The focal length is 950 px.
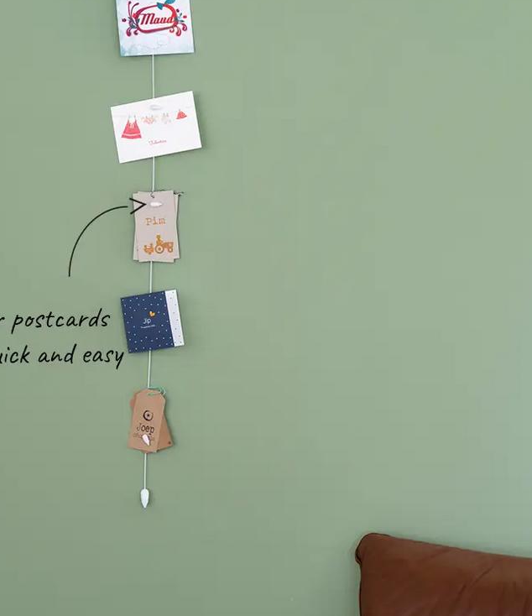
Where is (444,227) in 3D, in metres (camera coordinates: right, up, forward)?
(0.38, 0.17, 1.98)

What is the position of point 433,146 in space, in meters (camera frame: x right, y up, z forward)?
(0.35, 0.34, 1.98)

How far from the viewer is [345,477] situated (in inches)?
78.9

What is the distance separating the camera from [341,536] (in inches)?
79.1

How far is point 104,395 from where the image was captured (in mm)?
2010

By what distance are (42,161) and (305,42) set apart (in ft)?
2.01

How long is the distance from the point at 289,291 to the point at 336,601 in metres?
0.65

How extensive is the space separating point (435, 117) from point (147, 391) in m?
0.83

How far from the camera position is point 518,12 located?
77.2 inches

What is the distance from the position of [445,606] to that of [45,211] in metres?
1.12

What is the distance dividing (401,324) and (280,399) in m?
0.30

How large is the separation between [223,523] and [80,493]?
1.01 ft

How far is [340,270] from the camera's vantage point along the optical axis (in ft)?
6.53

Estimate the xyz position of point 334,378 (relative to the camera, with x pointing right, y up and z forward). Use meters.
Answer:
(0.14, -0.15, 2.00)

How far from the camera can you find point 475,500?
78.4 inches

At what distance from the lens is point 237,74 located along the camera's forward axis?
77.8 inches

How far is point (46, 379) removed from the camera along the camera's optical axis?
2.01 meters

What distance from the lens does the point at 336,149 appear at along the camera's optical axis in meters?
1.98
